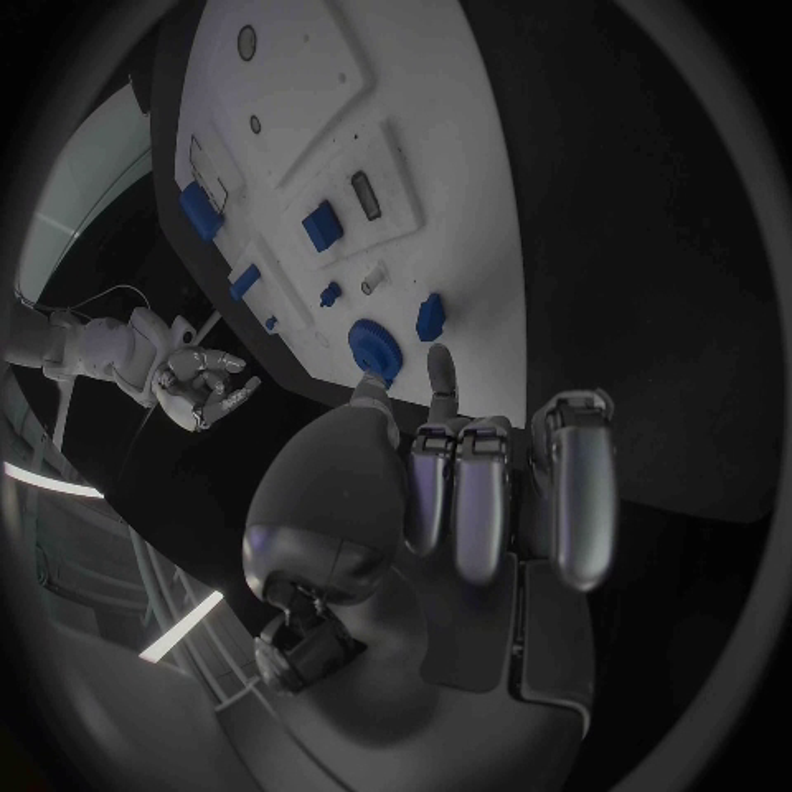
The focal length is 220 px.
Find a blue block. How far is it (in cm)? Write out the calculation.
Location: (322, 226)
Endpoints: (315, 211), (331, 243)
Size in pixels = sqrt((331 - 315)^2 + (243 - 211)^2) = 36 px
Physical size ≈ 2.0 cm
Distance = focal length * physical size / size in pixels = 220 * 2.0 / 36 = 12.2 cm
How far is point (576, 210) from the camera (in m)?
0.070
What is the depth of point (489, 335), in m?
0.142
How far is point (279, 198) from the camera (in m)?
0.141
